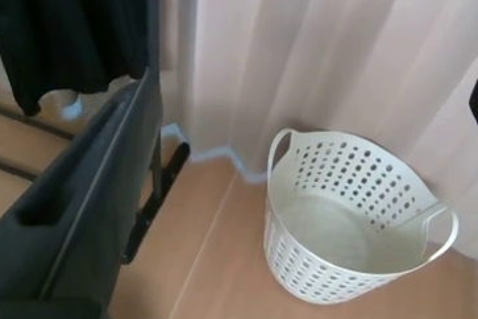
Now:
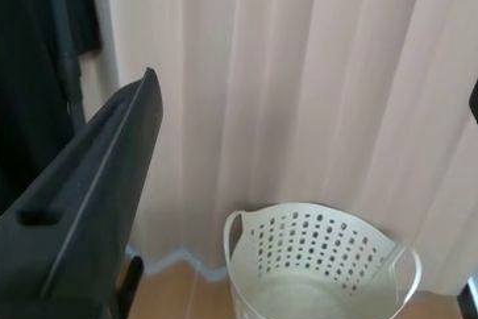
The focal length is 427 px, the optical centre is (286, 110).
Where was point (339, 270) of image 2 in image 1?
[372, 206]
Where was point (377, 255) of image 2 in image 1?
[414, 204]
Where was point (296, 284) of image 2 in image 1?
[327, 206]
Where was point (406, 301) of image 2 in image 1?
[434, 256]
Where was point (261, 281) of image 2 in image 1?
[294, 195]
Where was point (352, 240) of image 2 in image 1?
[393, 183]
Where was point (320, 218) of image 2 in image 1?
[368, 154]
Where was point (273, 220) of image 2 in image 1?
[320, 144]
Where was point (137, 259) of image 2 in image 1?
[185, 145]
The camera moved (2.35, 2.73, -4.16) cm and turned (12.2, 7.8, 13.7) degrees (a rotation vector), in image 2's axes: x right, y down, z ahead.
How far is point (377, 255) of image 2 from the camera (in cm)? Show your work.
Match in image 1: (414, 204)
Lens distortion: small
Without the rotation = (414, 204) rotated by (-12.2, -7.8, -13.7) degrees = (389, 271)
Shift in y = 271 - 255 = 16 px
Pixels from centre = 271 - 110 = 161 px
Depth = (focal length * move down - pixels from centre * move ahead) / shift = (427 * 2.73 - 161 * (-4.16)) / 16 = (1165.71 - (-669.76)) / 16 = 1835.47 / 16 = 114.7 cm
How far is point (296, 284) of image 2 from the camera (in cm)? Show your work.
Match in image 1: (327, 206)
Lens distortion: small
Without the rotation = (327, 206) rotated by (-12.2, -7.8, -13.7) degrees = (304, 299)
Shift in y = 299 - 284 = 15 px
Pixels from centre = 299 - 110 = 189 px
Depth = (focal length * move down - pixels from centre * move ahead) / shift = (427 * 2.73 - 189 * (-4.16)) / 15 = (1165.71 - (-786.24)) / 15 = 1951.95 / 15 = 130.1 cm
